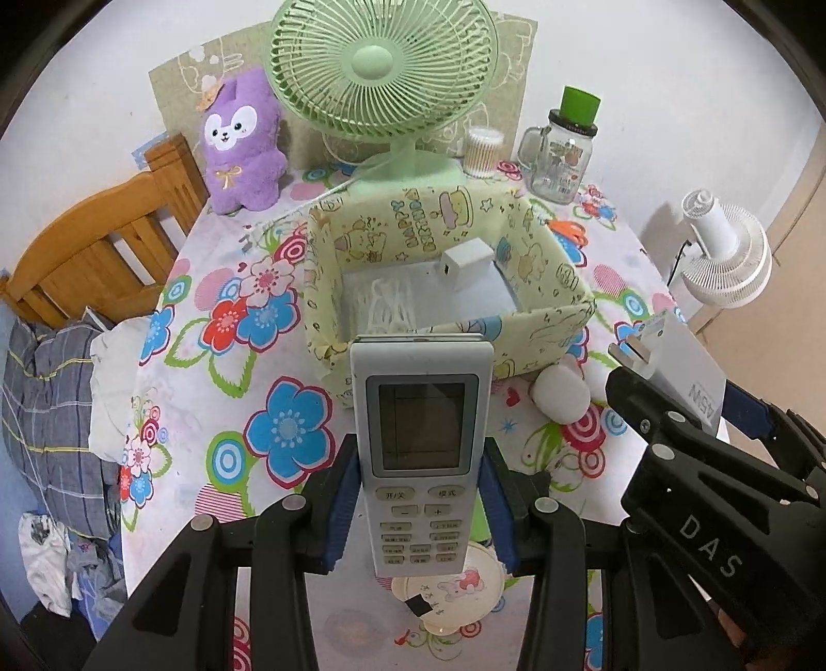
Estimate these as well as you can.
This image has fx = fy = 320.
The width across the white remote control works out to 42mm.
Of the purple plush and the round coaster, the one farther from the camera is the purple plush.
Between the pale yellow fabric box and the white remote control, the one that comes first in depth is the white remote control.
